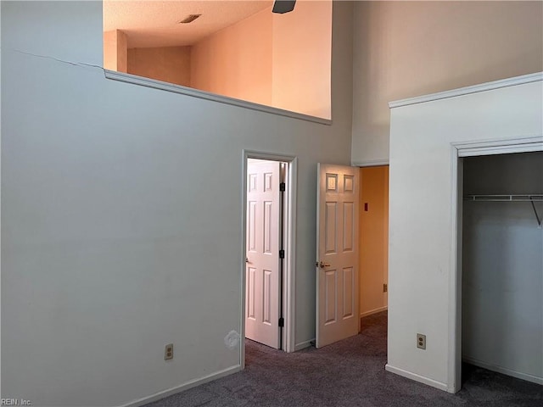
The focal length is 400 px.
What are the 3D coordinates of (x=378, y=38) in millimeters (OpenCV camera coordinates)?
(1195, -1837, 4422)

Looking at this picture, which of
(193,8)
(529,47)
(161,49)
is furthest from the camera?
(161,49)

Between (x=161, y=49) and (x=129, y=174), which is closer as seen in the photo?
(x=129, y=174)

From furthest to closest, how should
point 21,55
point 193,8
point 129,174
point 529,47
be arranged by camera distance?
point 193,8, point 529,47, point 129,174, point 21,55

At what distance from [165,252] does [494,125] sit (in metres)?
2.68

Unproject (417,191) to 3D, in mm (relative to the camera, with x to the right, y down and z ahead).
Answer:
(1262, -106, 3426)

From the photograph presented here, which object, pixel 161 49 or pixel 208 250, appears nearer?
pixel 208 250

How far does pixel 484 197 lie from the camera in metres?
3.60

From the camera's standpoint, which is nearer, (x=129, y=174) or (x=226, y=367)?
(x=129, y=174)

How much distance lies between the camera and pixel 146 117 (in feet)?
9.78

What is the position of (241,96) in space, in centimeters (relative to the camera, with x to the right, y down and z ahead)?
(-42, -151, 559)

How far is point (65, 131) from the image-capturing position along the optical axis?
103 inches

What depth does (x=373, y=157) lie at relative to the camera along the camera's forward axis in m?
4.46

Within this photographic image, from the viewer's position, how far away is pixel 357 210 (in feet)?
15.1

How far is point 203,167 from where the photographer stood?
3.29 metres

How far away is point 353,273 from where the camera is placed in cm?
458

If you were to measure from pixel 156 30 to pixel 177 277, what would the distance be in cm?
345

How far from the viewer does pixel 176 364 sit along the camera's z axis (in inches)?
124

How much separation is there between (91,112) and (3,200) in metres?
0.79

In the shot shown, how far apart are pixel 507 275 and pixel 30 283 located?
3787mm

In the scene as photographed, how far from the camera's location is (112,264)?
281cm

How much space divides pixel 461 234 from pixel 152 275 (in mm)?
2494

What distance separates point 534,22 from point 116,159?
3599mm
